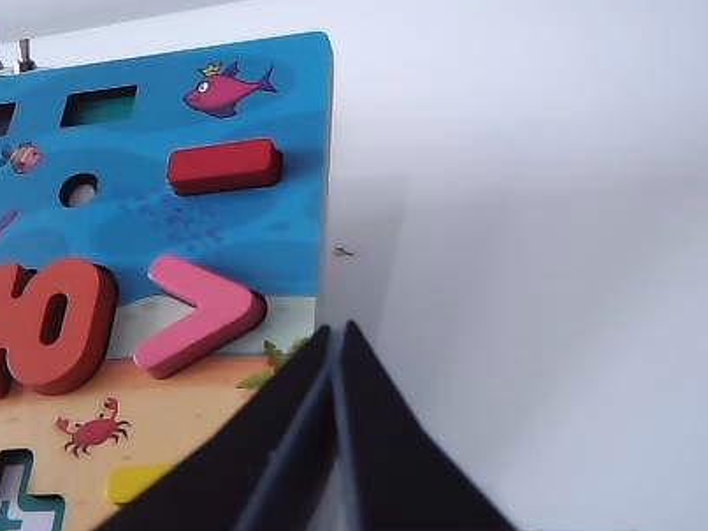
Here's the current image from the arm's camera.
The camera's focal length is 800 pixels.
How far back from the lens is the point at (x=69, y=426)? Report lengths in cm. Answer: 21.3
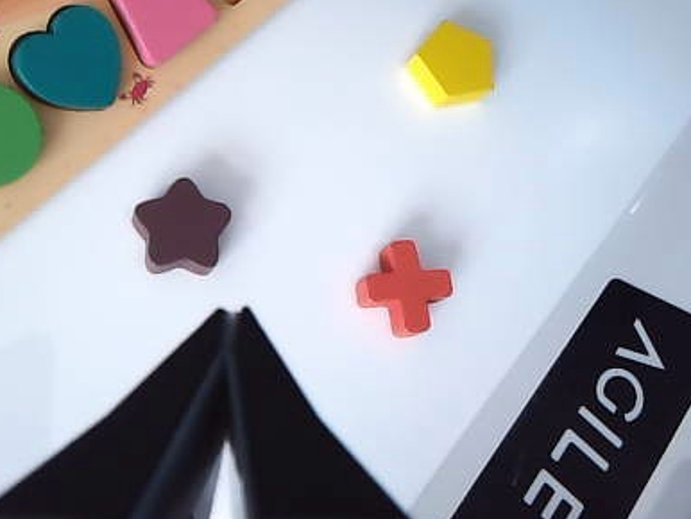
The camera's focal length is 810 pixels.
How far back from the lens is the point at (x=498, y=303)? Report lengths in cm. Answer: 33.1
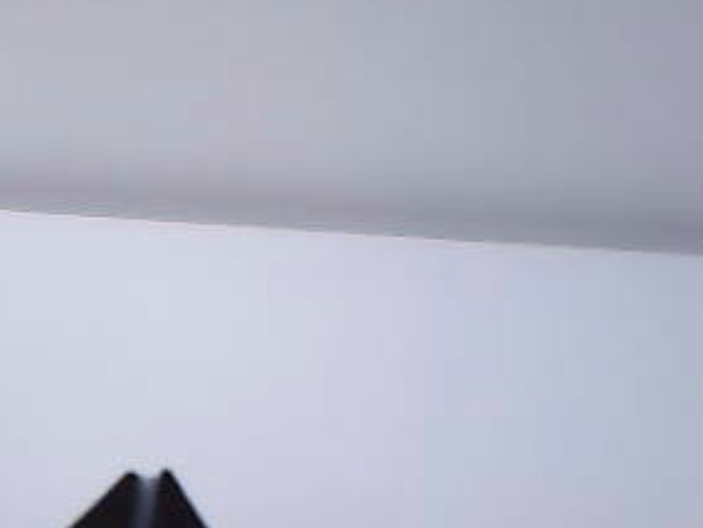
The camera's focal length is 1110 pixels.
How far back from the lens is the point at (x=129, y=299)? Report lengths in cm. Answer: 48.2
